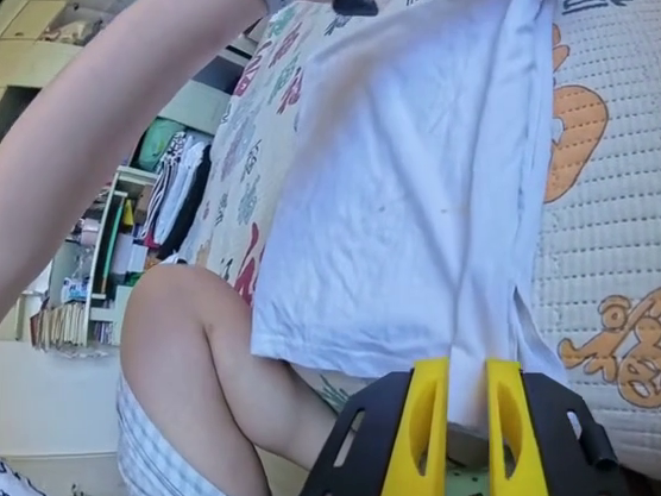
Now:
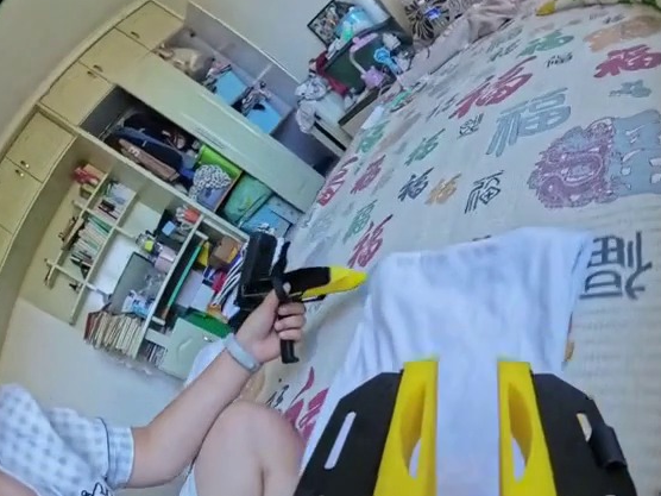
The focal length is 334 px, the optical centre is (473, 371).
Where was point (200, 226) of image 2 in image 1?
[117, 185]
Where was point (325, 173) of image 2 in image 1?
[236, 93]
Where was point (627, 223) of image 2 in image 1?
out of view
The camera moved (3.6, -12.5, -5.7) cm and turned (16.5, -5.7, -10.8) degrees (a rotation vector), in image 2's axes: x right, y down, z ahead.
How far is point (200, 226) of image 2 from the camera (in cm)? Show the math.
In image 1: (117, 185)
Lens distortion: too large to triangulate
Depth ≈ 171.9 cm
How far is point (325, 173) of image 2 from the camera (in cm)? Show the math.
In image 1: (236, 93)
Lens distortion: too large to triangulate
Depth ≈ 228.9 cm
